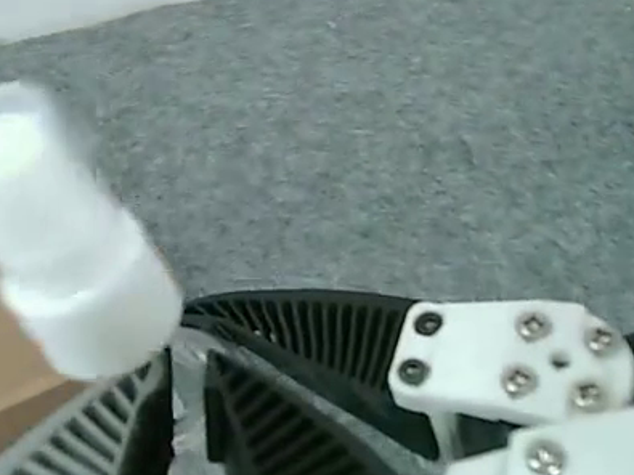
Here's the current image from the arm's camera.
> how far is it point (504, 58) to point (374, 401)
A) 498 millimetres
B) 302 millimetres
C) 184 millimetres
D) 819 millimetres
A)
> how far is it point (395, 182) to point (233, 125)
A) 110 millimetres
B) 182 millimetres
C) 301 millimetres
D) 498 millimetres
A)
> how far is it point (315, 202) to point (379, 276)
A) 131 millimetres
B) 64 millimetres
B)
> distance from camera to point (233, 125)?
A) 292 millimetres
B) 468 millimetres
B)
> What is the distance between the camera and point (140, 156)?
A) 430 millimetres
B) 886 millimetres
A)
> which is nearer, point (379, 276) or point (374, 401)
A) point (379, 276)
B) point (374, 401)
B)
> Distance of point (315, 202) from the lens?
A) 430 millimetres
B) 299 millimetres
A)
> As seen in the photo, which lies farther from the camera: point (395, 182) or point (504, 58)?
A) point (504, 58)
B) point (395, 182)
A)
